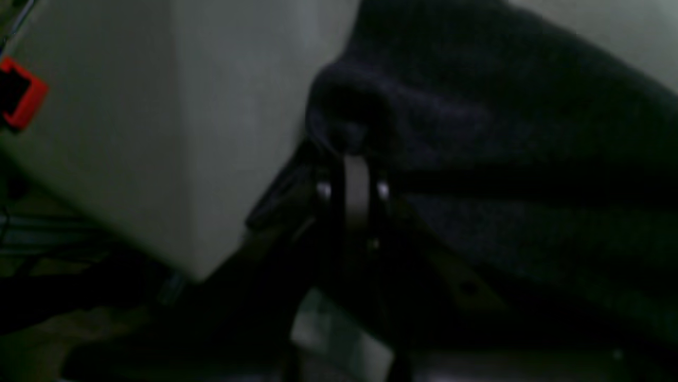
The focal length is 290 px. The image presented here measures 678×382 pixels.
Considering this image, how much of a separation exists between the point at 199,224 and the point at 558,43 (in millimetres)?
172

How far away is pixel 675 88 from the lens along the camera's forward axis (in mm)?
117

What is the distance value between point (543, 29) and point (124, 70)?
205 millimetres

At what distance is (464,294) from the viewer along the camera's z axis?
0.062m

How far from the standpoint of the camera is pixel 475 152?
0.379 ft

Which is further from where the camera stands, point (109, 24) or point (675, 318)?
point (109, 24)

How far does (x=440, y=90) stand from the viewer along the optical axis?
122mm

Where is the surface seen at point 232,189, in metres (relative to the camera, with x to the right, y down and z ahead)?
(-0.052, -0.002, 0.133)

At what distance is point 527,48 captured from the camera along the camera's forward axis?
11.7 centimetres

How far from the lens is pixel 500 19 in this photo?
4.72 inches

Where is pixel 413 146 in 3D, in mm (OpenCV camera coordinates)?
(28, -19, 118)

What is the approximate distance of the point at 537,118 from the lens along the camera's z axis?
0.115 meters

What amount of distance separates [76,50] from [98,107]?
4.3 cm

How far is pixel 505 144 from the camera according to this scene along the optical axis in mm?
115

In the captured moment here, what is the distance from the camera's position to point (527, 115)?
0.115m

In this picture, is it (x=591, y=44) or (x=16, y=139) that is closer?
(x=591, y=44)

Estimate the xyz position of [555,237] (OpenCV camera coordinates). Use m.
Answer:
(0.079, 0.016, 0.107)

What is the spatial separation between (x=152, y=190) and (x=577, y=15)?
0.214 metres

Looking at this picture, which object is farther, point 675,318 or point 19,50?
point 19,50

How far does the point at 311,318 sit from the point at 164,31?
167mm

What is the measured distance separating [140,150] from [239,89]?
58 mm
